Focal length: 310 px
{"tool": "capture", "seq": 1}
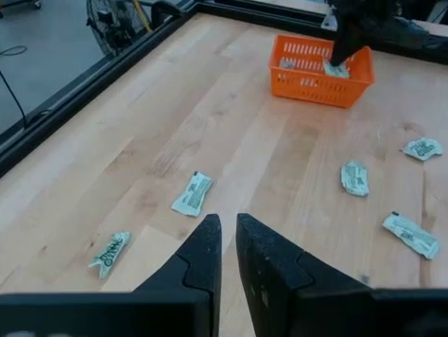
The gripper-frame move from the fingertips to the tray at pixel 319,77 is 17 cm right, 3 cm up and 36 cm forward.
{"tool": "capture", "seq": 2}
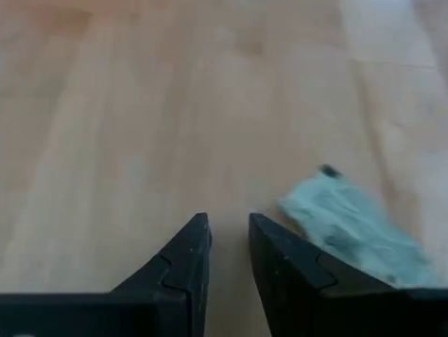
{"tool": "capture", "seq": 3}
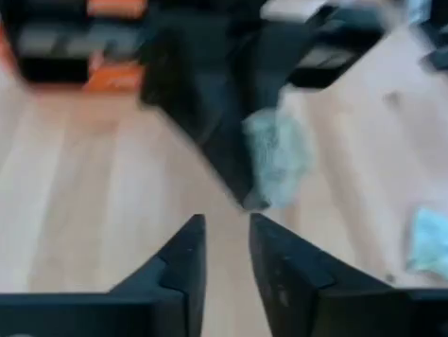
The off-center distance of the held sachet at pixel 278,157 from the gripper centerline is 2 cm right.
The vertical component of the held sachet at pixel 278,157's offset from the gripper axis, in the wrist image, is 2 cm up.
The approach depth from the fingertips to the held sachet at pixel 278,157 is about 2 cm.
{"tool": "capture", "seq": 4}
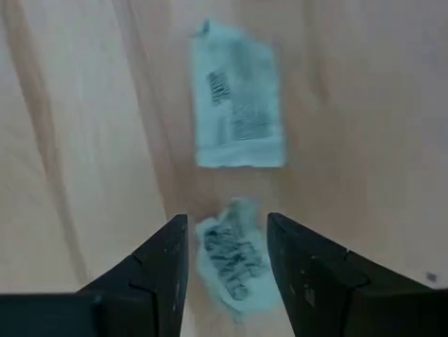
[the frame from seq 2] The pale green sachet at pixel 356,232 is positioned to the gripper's right.
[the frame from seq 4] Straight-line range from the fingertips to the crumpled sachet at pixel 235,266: 3 cm.
